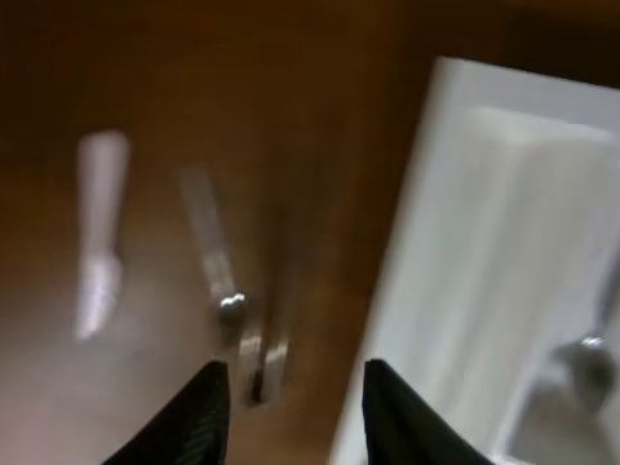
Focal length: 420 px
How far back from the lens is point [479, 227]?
27.3 centimeters

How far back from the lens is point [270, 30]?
26.9 centimeters

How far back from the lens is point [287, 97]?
27.6 centimeters

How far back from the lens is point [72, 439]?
37.7 centimeters

